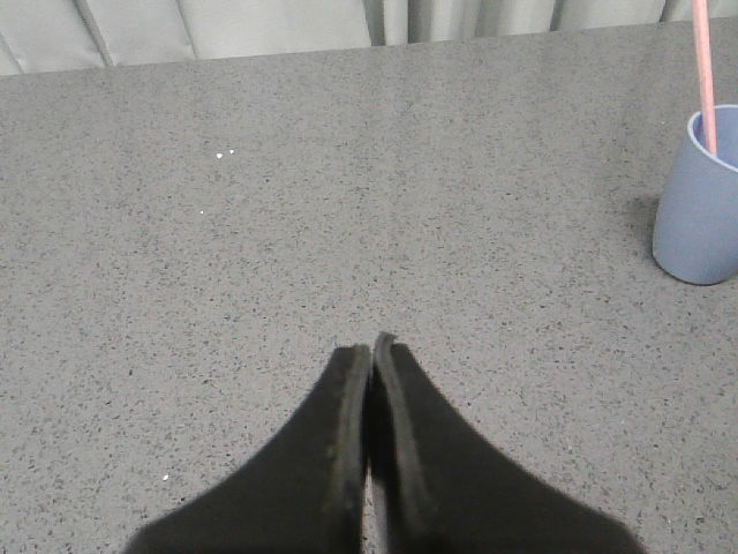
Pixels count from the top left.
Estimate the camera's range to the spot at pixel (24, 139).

Around 532mm.

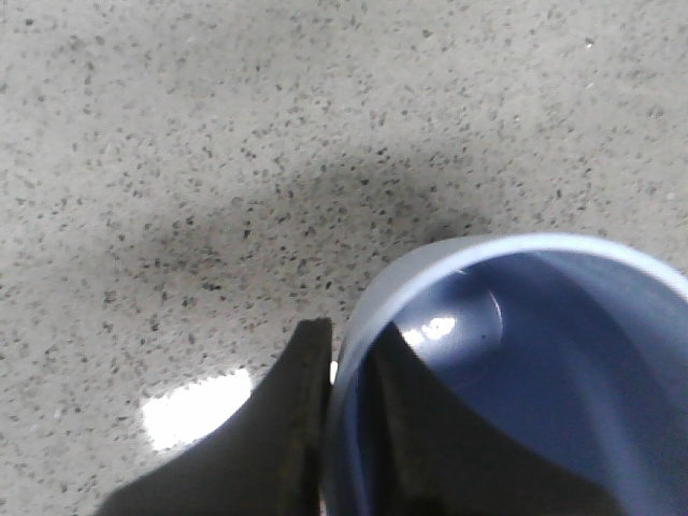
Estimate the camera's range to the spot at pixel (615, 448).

Around 132mm.

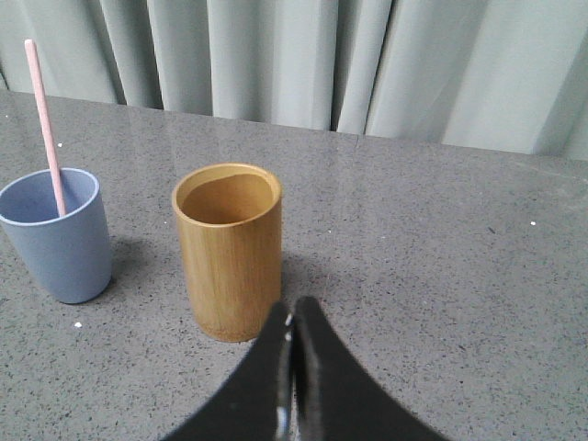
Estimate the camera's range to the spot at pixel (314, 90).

Around 656mm.

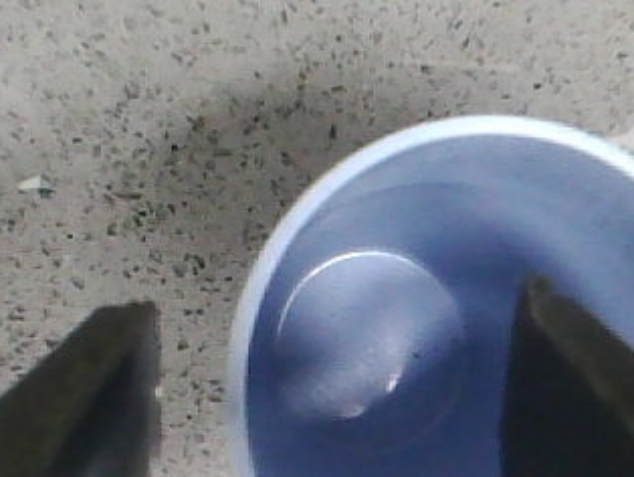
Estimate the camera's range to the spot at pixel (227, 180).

Around 240mm.

